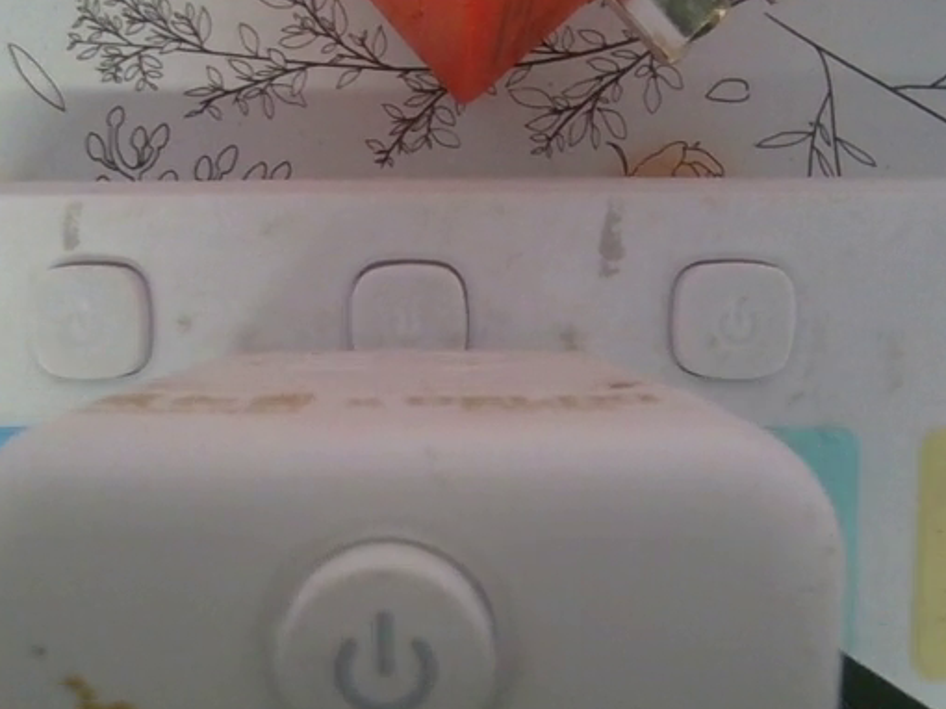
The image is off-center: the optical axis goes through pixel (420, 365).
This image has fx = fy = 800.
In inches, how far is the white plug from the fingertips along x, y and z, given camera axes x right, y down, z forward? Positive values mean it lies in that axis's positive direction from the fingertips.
[-0.2, -0.9, -2.0]
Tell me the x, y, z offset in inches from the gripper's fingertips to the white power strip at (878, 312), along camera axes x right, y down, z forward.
[2.2, -1.6, 0.3]
